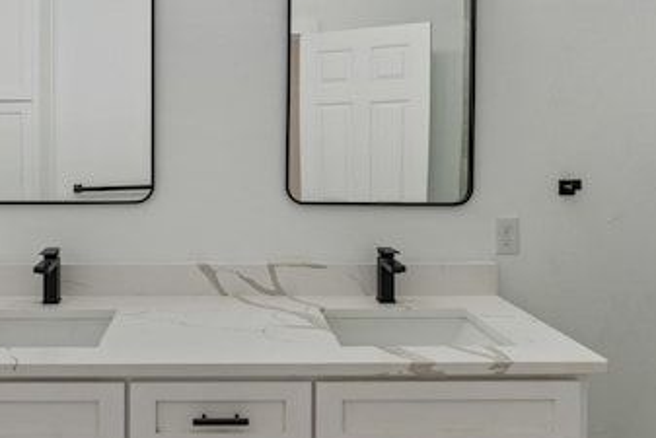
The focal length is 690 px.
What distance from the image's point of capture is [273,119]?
2064mm

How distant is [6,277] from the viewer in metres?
1.99

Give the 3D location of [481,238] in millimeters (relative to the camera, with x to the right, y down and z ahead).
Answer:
(461, 54, 2184)

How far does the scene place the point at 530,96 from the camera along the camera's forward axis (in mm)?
2164

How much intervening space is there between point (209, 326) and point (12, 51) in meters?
0.99

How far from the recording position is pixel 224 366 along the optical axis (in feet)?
4.92

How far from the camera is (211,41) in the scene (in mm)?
2016

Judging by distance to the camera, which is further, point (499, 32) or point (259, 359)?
point (499, 32)

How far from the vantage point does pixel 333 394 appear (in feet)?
5.09

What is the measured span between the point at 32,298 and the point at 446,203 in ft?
4.17

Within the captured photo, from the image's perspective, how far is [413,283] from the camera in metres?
2.14

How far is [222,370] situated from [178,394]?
113 mm

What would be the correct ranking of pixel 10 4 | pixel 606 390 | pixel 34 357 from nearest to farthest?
pixel 34 357, pixel 10 4, pixel 606 390

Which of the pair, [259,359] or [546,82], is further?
[546,82]

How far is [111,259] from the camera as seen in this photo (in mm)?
2040

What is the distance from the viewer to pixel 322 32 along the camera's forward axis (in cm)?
202

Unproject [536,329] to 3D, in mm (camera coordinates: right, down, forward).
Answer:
(512, 272, 1822)

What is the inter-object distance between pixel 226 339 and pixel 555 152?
118cm

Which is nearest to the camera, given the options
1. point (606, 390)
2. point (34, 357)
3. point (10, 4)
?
point (34, 357)

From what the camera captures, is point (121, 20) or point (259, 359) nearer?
point (259, 359)

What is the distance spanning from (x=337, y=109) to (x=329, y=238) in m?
0.39

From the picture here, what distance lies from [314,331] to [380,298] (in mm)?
347

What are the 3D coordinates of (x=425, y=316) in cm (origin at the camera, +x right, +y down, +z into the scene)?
(27, 27, 201)
